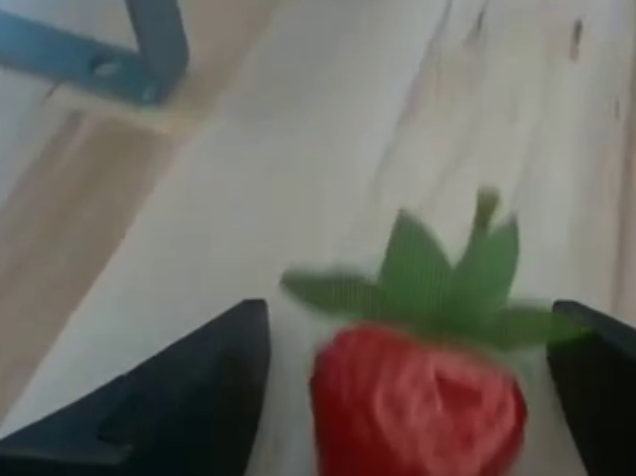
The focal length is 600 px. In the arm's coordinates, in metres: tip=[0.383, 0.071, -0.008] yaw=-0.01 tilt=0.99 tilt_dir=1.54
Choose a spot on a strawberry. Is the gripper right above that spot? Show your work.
Strawberry: at (416, 410)
Where the gripper would land: (419, 327)
Offset right in the picture ≈ -0.004 m
Offset up in the picture ≈ -0.023 m
Picture right, in the arm's axes = (cos(yaw), sin(yaw)) = (cos(-0.01), sin(-0.01)) = (1.000, -0.010)
Picture up, in the arm's axes = (-sin(yaw), cos(yaw)) = (0.010, 1.000)
Move = offset right · picture right + offset up · picture up = -0.004 · (1.000, -0.010) + (-0.023) · (0.010, 1.000) = (-0.004, -0.023) m
Goal = tip + move = (0.383, 0.071) + (-0.004, -0.023) = (0.379, 0.048) m
Distance to move = √((-0.004)² + (-0.023)²) = 0.023 m
Lined up (within 0.02 m)? 0.023 ≥ 0.02, so no
